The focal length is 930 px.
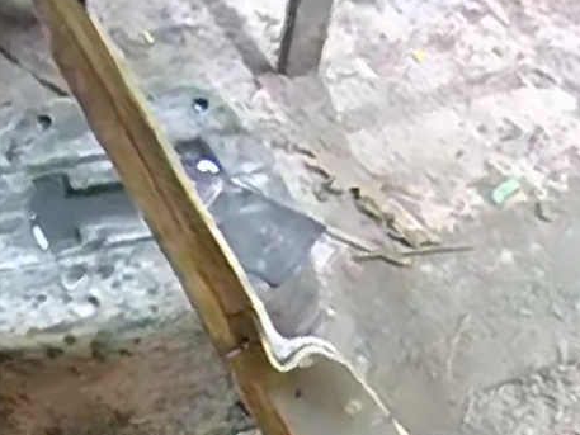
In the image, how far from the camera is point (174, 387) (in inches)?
28.34

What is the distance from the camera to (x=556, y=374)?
86.8 centimetres

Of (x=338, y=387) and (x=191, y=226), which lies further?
(x=338, y=387)

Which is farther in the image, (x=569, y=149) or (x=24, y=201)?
(x=569, y=149)

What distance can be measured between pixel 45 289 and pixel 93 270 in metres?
0.037

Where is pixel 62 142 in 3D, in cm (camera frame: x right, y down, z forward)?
(-18.1, -6.0, 73.4)

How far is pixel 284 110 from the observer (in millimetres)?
1032

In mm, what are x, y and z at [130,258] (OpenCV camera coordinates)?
(-118, 30, 681)

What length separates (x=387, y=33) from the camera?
112.5 cm

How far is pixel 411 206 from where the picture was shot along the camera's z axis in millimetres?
962

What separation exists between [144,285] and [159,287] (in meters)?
0.011

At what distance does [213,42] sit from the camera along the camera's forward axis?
1.086 meters

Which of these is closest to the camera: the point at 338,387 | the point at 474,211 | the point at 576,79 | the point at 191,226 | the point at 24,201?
the point at 191,226

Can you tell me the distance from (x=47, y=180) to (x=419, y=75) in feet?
1.679

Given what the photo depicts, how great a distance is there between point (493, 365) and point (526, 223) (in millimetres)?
175

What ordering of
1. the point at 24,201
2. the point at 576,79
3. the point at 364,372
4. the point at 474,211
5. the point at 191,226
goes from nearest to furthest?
the point at 191,226 < the point at 24,201 < the point at 364,372 < the point at 474,211 < the point at 576,79

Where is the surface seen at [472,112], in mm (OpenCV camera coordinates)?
(205, -118, 1061)

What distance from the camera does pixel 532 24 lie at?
1.151 metres

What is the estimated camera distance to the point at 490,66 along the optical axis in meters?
1.103

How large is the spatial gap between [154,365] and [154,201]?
189 mm

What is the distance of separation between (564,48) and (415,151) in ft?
0.821

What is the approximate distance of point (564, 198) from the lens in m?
0.994
